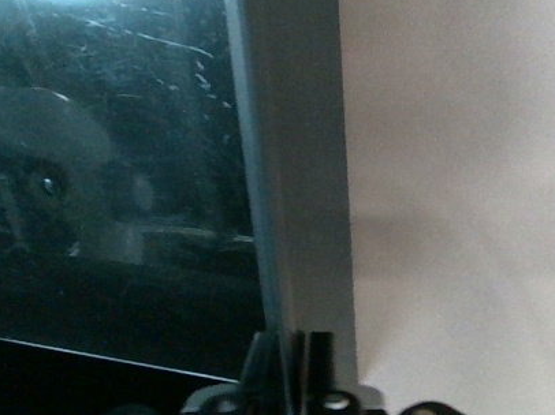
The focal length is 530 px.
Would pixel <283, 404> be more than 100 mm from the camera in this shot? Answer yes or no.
yes

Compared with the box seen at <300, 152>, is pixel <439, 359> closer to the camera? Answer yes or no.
no

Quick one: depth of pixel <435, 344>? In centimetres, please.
approx. 24.0 cm

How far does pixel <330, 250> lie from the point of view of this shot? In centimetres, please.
approx. 17.2 cm

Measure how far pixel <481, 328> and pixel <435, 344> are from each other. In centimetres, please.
approx. 2.3 cm

